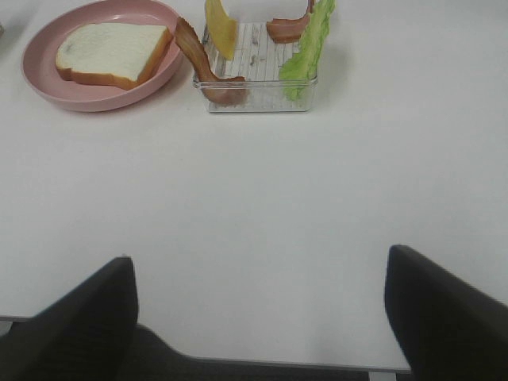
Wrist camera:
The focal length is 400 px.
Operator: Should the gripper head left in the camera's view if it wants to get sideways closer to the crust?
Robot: yes
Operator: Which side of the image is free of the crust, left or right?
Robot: right
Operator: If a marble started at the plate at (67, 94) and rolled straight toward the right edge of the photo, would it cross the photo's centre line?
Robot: yes
